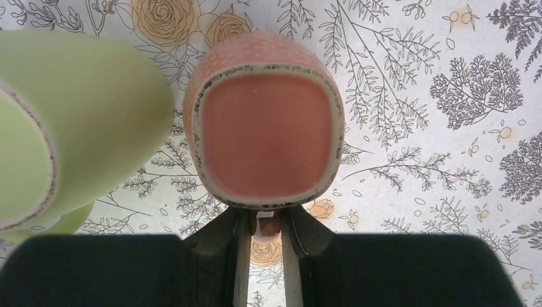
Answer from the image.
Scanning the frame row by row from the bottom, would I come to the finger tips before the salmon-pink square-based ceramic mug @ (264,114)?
Yes.

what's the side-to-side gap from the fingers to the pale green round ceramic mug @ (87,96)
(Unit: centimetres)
It comes to 6.5 centimetres left.

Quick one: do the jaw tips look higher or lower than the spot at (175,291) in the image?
In the image, the jaw tips appear higher than the spot at (175,291).

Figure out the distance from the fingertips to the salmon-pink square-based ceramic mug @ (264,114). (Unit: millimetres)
About 71 millimetres from the salmon-pink square-based ceramic mug @ (264,114).

